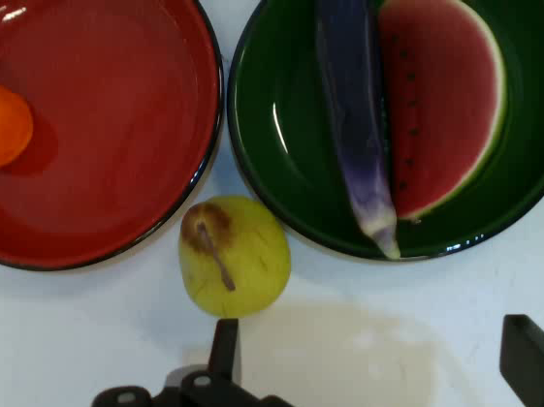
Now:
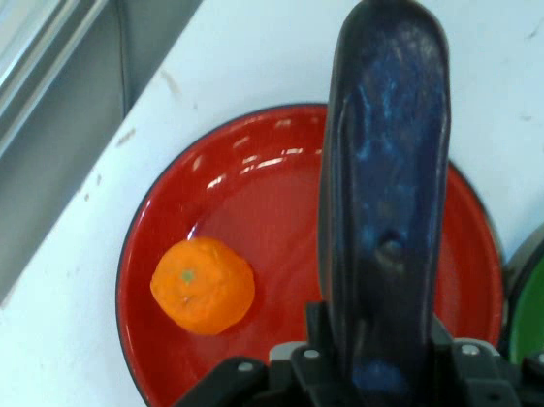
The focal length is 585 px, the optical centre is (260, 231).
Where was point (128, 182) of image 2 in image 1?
out of view
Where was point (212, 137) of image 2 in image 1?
out of view
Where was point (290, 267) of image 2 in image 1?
[64, 97]
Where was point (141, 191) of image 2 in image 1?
out of view
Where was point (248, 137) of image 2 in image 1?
out of view
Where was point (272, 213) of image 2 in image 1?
[41, 55]
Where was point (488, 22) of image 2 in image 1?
out of view
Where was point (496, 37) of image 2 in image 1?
out of view
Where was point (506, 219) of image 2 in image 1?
[232, 16]
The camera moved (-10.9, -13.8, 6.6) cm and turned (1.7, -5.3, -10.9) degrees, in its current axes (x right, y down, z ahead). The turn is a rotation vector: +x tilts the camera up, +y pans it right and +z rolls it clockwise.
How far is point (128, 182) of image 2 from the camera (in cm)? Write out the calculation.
Match in image 1: out of view, so can't triangulate
Depth ~ 44.7 cm
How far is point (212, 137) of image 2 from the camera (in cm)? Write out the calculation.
Match in image 1: out of view, so can't triangulate
Depth ~ 39.2 cm
